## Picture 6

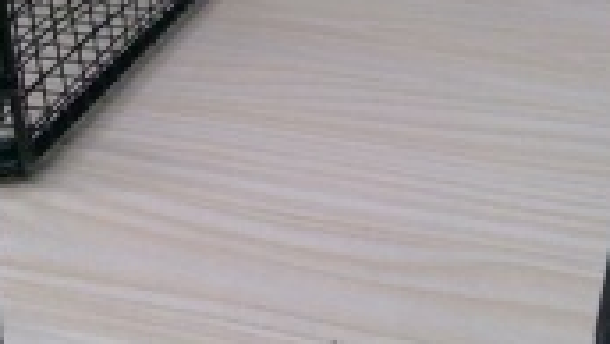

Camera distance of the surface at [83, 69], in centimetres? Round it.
30 cm, roughly.
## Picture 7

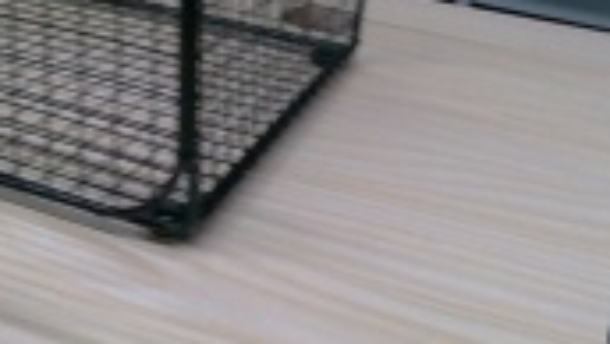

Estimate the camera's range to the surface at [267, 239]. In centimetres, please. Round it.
Close to 27 cm.
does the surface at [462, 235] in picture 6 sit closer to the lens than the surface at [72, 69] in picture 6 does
yes
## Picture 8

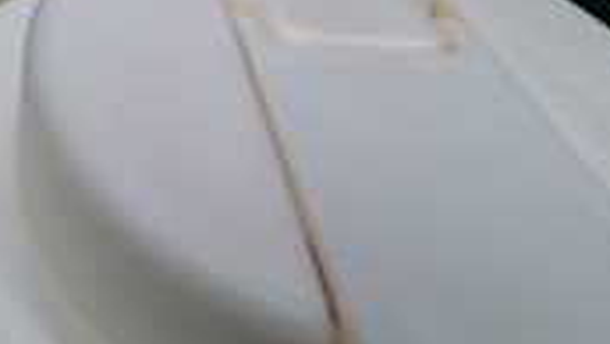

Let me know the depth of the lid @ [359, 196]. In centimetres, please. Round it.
It's 6 cm away.
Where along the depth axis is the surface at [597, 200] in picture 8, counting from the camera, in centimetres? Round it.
Approximately 7 cm.
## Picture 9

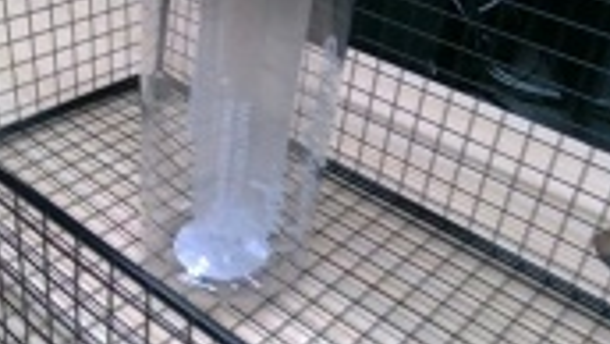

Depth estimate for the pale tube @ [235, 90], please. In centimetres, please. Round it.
25 cm, roughly.
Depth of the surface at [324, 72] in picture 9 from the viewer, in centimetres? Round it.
The camera is 26 cm from the surface at [324, 72] in picture 9.
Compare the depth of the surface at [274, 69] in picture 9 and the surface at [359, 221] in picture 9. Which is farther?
My answer is the surface at [359, 221] in picture 9.
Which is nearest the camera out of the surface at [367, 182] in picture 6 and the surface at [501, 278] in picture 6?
The surface at [501, 278] in picture 6, I think.
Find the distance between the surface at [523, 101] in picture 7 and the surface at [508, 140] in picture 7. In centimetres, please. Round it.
roughly 5 cm
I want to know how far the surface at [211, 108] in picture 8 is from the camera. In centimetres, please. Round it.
Looks like 6 cm.
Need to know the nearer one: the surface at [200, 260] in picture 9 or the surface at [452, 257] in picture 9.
the surface at [200, 260] in picture 9
